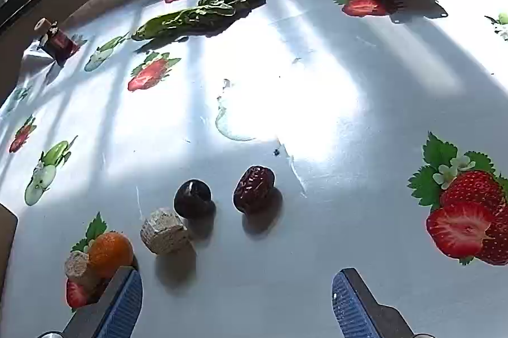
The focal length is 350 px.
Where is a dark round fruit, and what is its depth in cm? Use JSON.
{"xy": [191, 197], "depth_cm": 22.5}
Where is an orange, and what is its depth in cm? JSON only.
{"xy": [110, 250], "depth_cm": 22.0}
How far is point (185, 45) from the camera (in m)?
0.404
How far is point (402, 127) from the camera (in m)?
0.208
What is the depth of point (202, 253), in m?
0.218
